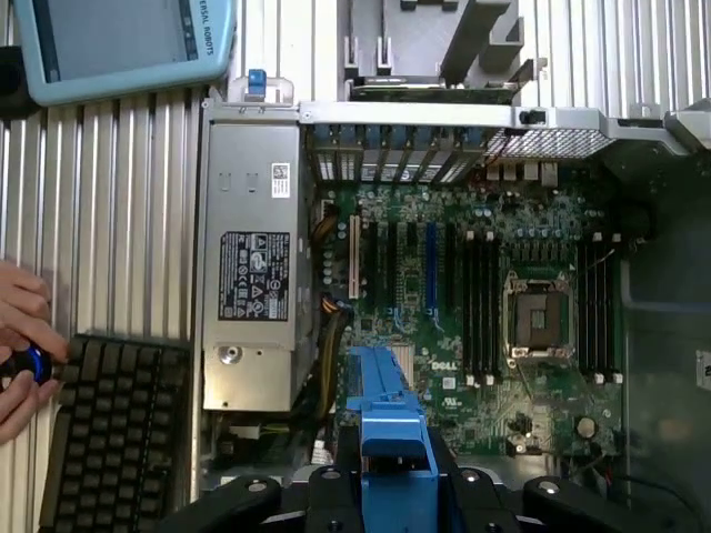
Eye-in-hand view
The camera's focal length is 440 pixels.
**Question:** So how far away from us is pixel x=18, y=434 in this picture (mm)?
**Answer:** About 446 mm

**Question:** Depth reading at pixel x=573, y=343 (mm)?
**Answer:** About 464 mm

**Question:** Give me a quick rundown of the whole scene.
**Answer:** An open Dell computer case lies on a ribbed metal surface, with its green motherboard and a silver power supply exposed. A blue and black gripper reaches in from the bottom edge. On the left are a black keyboard, someone's hands holding a small dark object with a blue glow, and a light blue Universal Robots tablet-like device.

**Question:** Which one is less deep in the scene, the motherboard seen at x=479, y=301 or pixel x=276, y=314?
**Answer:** Pixel x=276, y=314

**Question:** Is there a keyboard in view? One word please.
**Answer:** Yes

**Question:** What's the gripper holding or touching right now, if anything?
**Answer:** It doesn't look like it's holding anything; it's just over the open computer.

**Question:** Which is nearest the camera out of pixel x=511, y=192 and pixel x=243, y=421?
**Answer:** Pixel x=243, y=421

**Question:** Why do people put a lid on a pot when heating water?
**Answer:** To trap heat so it boils faster

